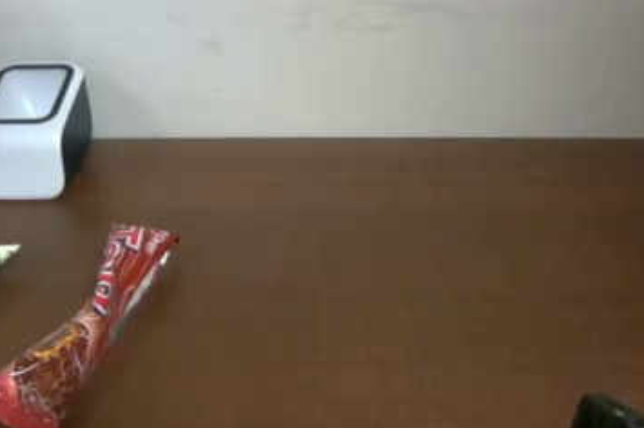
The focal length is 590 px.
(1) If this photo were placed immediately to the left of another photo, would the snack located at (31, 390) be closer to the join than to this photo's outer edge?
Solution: no
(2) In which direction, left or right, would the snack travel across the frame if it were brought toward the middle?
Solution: right
